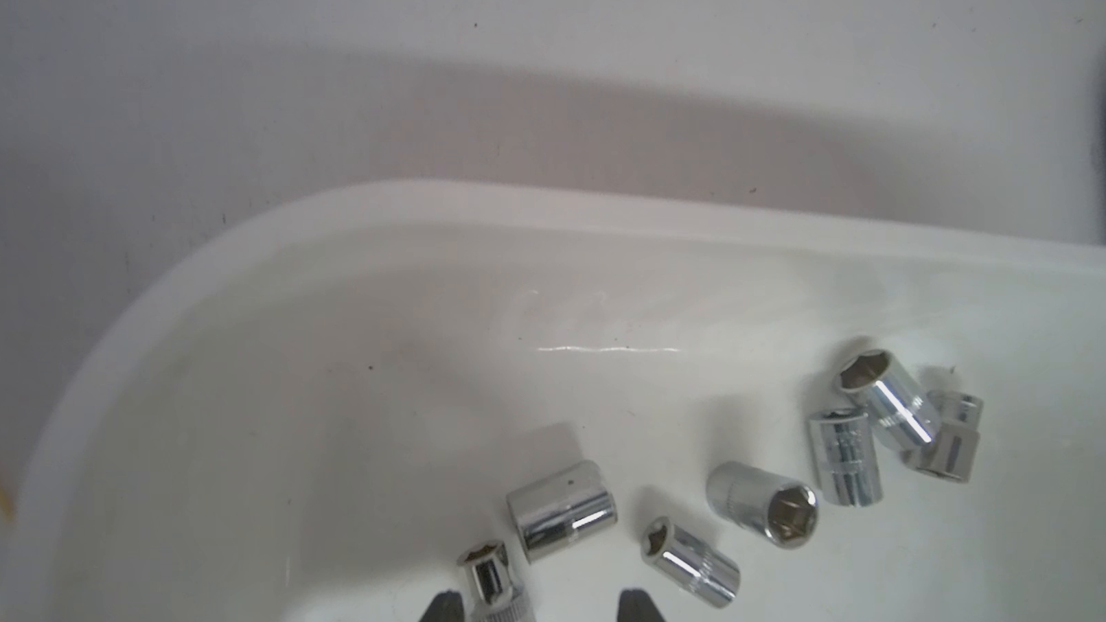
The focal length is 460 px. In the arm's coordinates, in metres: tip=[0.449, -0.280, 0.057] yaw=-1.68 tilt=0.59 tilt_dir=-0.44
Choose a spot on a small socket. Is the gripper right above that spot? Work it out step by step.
Small socket: pixel (502, 620)
Spot straight below the gripper: (484, 541)
Error right in the picture ≈ 0.005 m
Error up in the picture ≈ -0.020 m
Picture right, in the arm's axes = (cos(yaw), sin(yaw)) = (cos(-1.68), sin(-1.68)) = (-0.109, -0.994)
Picture up, in the arm's axes = (-sin(yaw), cos(yaw)) = (0.994, -0.109)
Move = error right × picture right + error up × picture up = 0.005 × (-0.109, -0.994) + (-0.020) × (0.994, -0.109) = (-0.020, -0.003) m
Goal = tip + move = (0.449, -0.280) + (-0.020, -0.003) = (0.429, -0.283) m
Length of the move = √((-0.020)² + (-0.003)²) = 0.02022 m
Lined up (within 0.02 m)? 0.02022 ≥ 0.02, so no
